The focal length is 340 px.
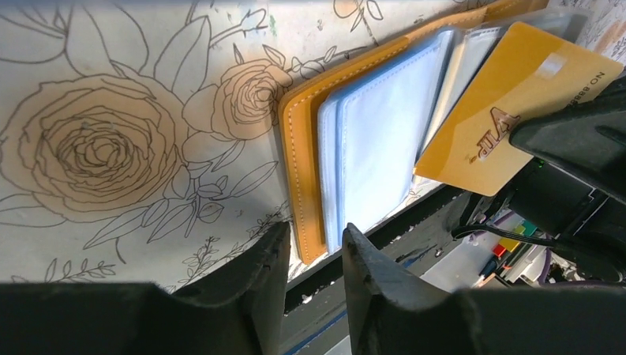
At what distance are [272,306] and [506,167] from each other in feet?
0.50

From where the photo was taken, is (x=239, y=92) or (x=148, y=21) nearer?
(x=148, y=21)

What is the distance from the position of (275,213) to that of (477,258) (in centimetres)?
53.4

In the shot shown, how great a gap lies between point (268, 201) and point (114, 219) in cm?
5.5

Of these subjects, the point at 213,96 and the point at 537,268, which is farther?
the point at 537,268

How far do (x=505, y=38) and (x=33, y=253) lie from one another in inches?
7.04

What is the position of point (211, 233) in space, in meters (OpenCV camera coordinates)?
(-0.037, 0.020, 0.124)

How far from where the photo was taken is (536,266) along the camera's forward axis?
47.57 inches

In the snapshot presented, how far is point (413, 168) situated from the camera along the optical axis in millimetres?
190

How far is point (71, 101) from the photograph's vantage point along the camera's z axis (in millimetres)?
73

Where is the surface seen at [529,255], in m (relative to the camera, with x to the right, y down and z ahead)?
(0.786, 0.284, 1.204)

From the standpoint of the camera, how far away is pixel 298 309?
0.21 metres

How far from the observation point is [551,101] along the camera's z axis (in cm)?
15.3

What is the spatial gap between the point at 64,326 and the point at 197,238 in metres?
0.09

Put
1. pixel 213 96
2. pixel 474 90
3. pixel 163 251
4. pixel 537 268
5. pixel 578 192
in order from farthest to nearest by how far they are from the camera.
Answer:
1. pixel 537 268
2. pixel 578 192
3. pixel 474 90
4. pixel 163 251
5. pixel 213 96

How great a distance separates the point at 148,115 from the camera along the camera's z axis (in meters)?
0.09

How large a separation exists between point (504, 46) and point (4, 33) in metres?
0.16

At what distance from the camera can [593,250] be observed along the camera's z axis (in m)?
0.30

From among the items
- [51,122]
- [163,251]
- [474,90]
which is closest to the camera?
[51,122]

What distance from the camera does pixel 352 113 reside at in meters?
0.12

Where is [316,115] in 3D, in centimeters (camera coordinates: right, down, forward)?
(0.1, -2.1, 11.5)

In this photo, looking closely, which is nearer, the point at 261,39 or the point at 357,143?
the point at 261,39

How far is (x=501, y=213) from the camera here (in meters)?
0.38
